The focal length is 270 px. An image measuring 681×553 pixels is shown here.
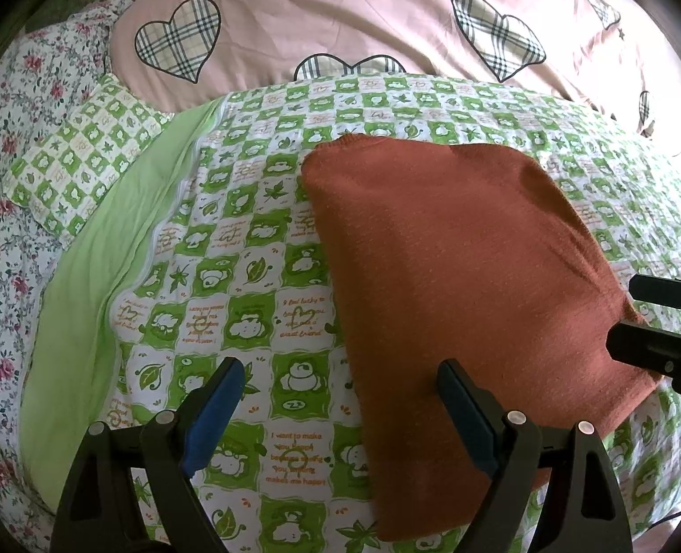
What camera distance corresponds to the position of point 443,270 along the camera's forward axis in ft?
0.509

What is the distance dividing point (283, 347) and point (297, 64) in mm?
479

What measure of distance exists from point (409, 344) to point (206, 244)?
211 millimetres

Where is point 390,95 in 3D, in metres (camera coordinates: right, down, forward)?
(0.077, -0.281, 0.357)

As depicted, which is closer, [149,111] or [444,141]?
[444,141]

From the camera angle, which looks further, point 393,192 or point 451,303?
point 393,192

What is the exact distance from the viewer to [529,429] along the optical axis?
0.196 ft

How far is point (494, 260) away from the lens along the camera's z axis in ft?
0.519

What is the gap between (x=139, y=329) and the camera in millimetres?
186

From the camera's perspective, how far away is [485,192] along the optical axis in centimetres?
20.1

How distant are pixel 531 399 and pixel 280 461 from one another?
14.6 cm

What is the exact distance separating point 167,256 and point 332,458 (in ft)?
0.783

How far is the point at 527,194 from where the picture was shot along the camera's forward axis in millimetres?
200

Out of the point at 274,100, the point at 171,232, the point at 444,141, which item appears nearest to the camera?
the point at 171,232

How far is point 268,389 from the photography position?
161mm

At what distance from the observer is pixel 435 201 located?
7.58 inches

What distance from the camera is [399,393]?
4.90 inches

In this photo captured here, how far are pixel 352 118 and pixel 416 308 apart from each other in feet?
0.990

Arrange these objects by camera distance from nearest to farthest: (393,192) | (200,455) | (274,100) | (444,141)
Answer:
(200,455) → (393,192) → (444,141) → (274,100)

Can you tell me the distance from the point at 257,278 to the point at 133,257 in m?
0.176

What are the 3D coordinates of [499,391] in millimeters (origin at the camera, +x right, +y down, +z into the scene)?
(82, 58, 116)

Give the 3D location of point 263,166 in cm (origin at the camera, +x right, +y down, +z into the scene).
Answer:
(-9.1, -13.1, 30.0)

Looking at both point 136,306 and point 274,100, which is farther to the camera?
point 274,100
